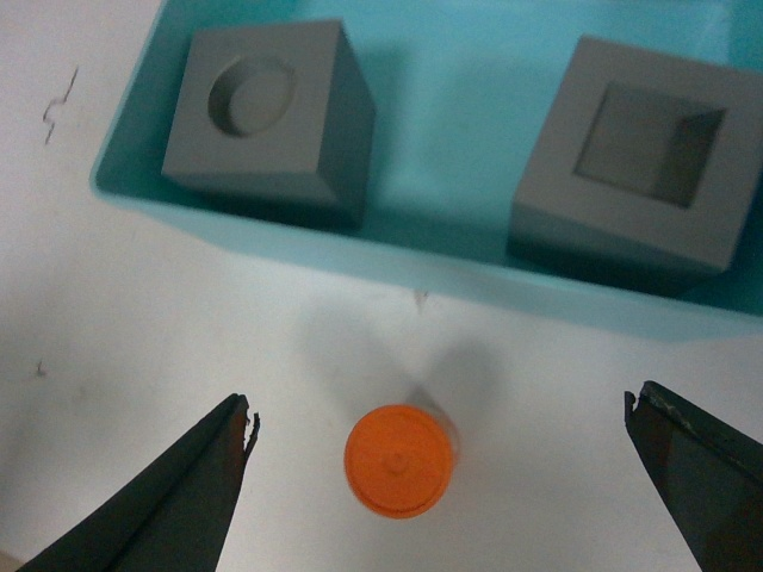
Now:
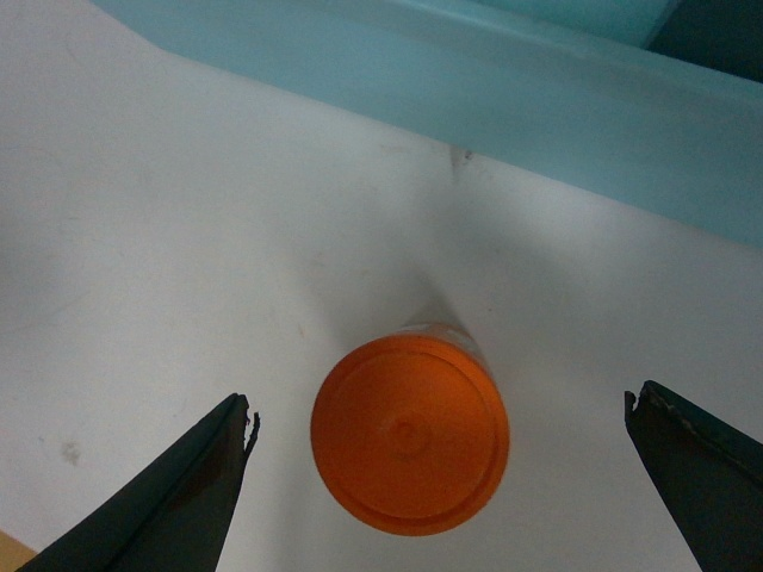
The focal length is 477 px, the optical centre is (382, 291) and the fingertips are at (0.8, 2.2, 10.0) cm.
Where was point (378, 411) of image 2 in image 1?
[380, 450]
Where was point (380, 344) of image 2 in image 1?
[377, 412]
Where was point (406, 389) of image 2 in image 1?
[394, 436]
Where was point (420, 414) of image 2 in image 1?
[404, 449]
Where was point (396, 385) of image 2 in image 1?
[389, 434]
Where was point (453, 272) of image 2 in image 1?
[427, 371]
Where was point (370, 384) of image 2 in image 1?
[373, 435]
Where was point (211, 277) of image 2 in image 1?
[266, 392]
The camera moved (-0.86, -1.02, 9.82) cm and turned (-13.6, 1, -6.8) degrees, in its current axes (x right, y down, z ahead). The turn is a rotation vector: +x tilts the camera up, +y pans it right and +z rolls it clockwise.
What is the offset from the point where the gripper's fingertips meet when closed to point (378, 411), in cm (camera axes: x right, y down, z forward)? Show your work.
Same point in image 1: (380, 450)
Lens distortion: small
Without the rotation = (380, 450) rotated by (13.6, -1, 6.8) degrees = (361, 330)
Shift in y = 330 − 411 = -81 px
Pixels from centre = 330 − 291 = 39 px
Depth = (focal length × move down − pixels from centre × move ahead) / shift = (477 × (-1.02) − 39 × 9.82) / (-81) = (-486.54 − 382.98) / (-81) = -869.52 / (-81) = 10.7 cm
Right of the camera = (x − centre x) × depth / focal length = (378 − 382) × 10.7 / 477 = -0.1 cm
Down from the camera = (y − centre y) × depth / focal length = (411 − 291) × 10.7 / 477 = 2.7 cm
From the fingertips = (right, down, depth) − fingertips = (-0.1, 2.7, 10.7) − (0.8, 2.2, 10.0) = (-0.9, 0.5, 0.7) cm
Between the fingers? yes
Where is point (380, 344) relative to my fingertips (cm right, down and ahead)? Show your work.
Same point in image 1: (377, 412)
Lens distortion: small
Without the rotation = (377, 412) rotated by (13.6, -1, 6.8) degrees = (362, 295)
Shift in y = 295 − 344 = -49 px
Pixels from centre = 295 − 291 = 4 px
Depth = (focal length × move down − pixels from centre × move ahead) / shift = (477 × (-1.02) − 4 × 9.82) / (-49) = (-486.54 − 39.28) / (-49) = -525.82 / (-49) = 10.7 cm
Right of the camera = (x − centre x) × depth / focal length = (380 − 382) × 10.7 / 477 = 0.0 cm
Down from the camera = (y − centre y) × depth / focal length = (344 − 291) × 10.7 / 477 = 1.2 cm
From the fingertips = (right, down, depth) − fingertips = (0.0, 1.2, 10.7) − (0.8, 2.2, 10.0) = (-0.8, -1.0, 0.7) cm
Between the fingers? maybe
